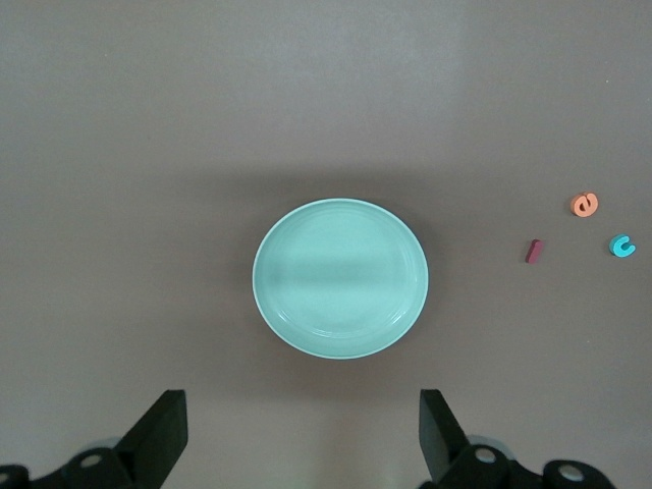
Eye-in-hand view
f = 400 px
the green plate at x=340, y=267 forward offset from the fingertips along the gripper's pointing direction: 0.30 metres
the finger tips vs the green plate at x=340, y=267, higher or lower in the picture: lower
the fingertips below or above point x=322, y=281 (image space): below
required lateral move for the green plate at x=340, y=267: right
